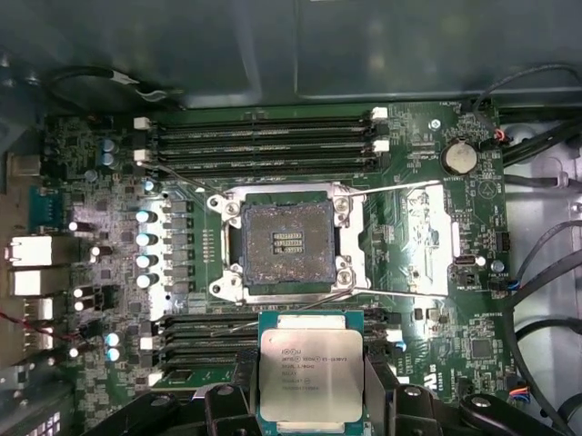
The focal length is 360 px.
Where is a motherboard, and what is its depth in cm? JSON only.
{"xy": [211, 218], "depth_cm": 23.5}
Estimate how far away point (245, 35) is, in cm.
16.1
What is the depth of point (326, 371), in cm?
14.8
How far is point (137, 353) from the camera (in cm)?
23.1
